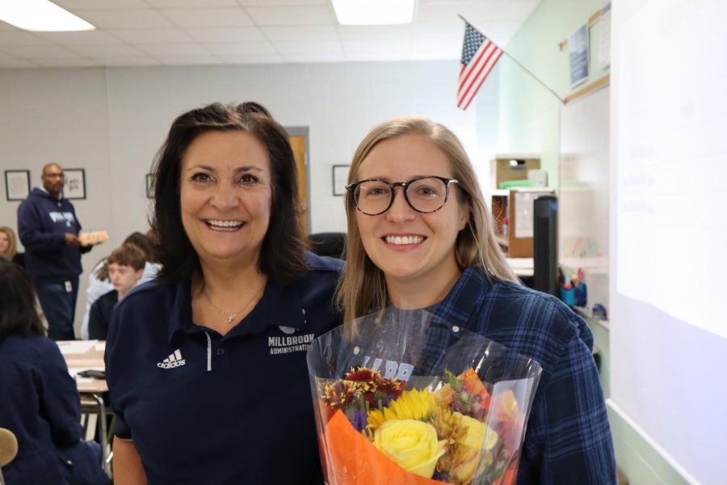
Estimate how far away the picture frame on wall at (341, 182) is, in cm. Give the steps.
Opposite edges: (340, 164), (340, 196)
True span ~ 38.7 cm
Span in the image = 196 - 164 = 32 px
Focal length ~ 620 px
Depth = focal length * true span / span in the image = 620 * 38.7 / 32 = 749.8 cm
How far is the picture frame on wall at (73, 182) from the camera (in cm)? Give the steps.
Opposite edges: (75, 168), (75, 200)
True span ~ 39.0 cm
Span in the image = 200 - 168 = 32 px
Depth = focal length * true span / span in the image = 620 * 39.0 / 32 = 755.6 cm
